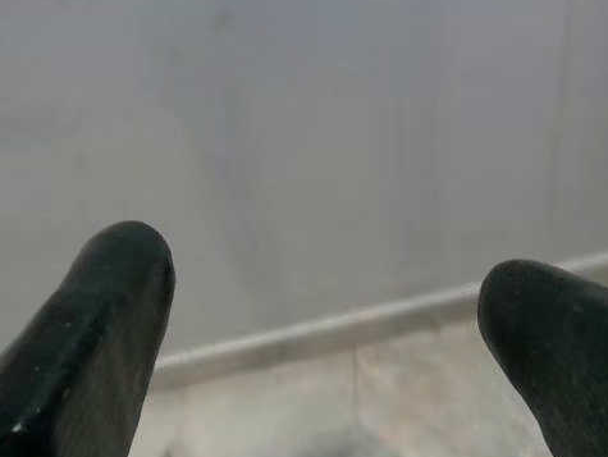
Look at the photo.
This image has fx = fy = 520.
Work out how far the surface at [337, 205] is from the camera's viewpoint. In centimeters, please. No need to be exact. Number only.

84

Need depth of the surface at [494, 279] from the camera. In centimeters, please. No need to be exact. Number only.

10

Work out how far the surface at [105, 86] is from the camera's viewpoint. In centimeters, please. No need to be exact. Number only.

73

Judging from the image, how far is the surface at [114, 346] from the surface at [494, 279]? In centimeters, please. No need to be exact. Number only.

7

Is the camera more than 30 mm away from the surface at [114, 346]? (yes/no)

yes

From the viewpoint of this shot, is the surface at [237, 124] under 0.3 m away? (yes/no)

no

